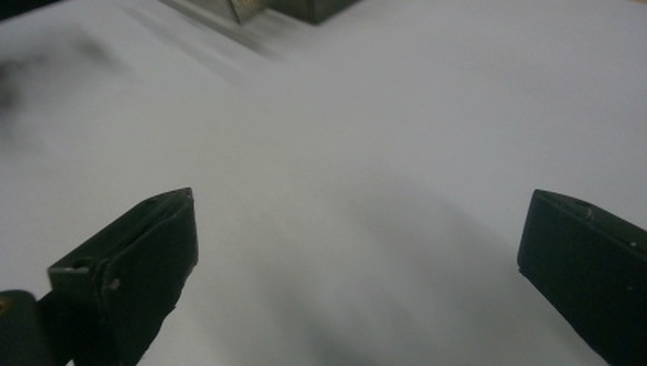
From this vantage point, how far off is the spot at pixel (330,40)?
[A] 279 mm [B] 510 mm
A
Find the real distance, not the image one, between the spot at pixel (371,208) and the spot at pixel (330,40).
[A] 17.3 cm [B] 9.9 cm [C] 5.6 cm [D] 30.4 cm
A
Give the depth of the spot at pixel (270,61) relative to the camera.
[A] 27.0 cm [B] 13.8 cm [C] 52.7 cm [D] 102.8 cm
A
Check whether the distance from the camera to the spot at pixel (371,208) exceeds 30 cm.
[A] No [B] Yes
A
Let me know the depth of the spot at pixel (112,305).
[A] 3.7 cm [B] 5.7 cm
B
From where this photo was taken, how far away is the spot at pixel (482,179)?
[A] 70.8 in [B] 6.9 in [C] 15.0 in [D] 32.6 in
B
